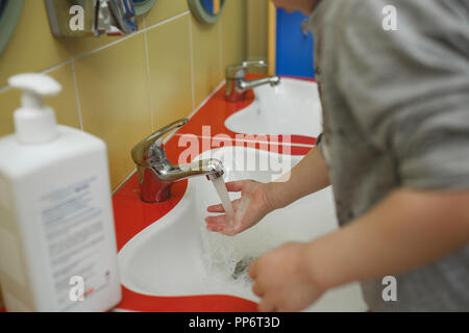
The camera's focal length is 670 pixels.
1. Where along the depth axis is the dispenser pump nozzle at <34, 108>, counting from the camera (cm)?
Depth: 59.8 cm.
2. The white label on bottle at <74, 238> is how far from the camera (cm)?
That's 62.8 cm.
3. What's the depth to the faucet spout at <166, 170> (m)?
Approximately 0.898 m.
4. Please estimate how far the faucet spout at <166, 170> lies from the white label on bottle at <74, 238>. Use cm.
The distance is about 28.4 cm.
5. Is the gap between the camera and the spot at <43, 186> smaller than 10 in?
no
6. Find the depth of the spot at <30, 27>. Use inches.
That's 29.0 in.
